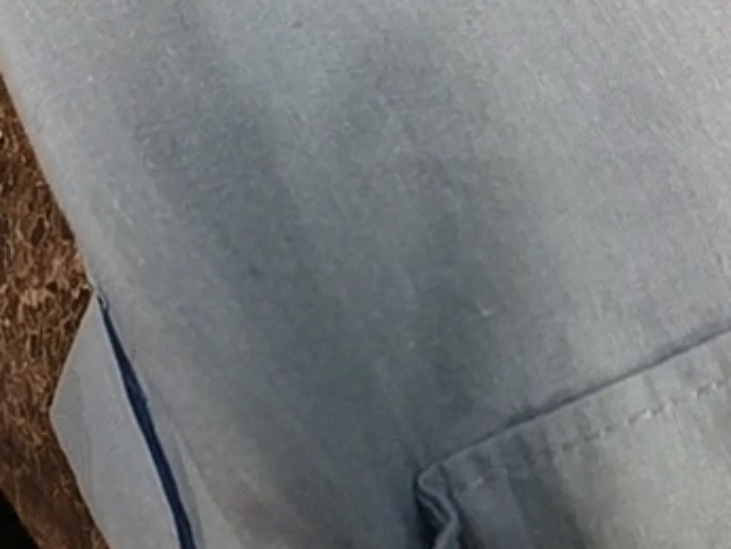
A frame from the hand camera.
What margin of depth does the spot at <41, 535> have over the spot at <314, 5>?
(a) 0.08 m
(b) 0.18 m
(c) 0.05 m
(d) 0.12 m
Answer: d
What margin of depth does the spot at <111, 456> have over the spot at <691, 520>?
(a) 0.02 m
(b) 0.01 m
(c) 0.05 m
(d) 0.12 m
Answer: d
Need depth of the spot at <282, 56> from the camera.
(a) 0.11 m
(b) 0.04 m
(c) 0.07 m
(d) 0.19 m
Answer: a
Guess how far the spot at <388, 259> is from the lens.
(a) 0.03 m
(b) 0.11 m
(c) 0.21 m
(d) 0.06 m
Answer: b
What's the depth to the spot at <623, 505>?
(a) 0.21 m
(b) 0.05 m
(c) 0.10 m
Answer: c
